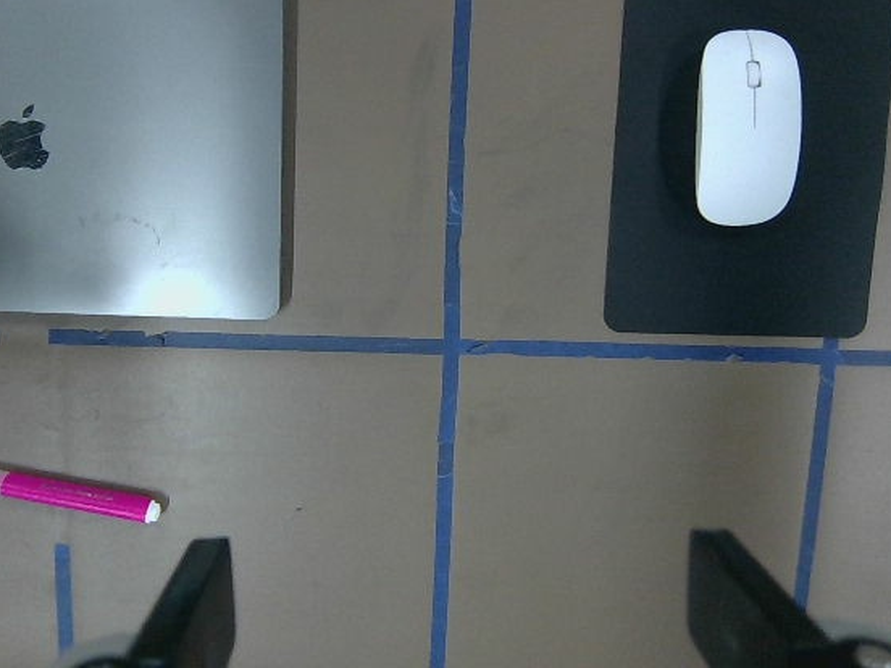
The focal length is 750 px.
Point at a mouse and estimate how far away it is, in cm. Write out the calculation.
Location: (751, 129)
Edges: (748, 29), (748, 225)
Apparent size = 225 - 29 = 196 px
Physical size ~ 11.0 cm
Depth = focal length * physical size / apparent size = 750 * 11.0 / 196 = 42.1 cm
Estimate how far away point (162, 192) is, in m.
0.44
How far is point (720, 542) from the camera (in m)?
0.14
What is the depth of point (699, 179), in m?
0.43
